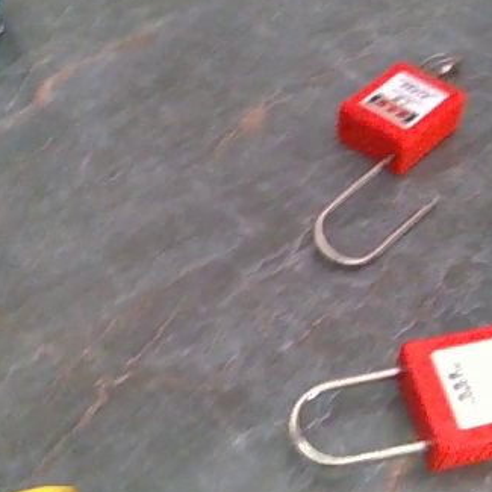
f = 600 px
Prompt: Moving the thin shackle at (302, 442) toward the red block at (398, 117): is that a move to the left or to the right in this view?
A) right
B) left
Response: A)

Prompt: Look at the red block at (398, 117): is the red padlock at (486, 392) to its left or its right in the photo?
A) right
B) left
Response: A)

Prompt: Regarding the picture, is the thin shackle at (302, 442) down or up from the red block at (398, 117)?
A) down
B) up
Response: A)

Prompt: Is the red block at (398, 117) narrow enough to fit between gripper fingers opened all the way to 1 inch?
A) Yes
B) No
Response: B)

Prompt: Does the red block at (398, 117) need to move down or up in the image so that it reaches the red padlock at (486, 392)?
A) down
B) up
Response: A)

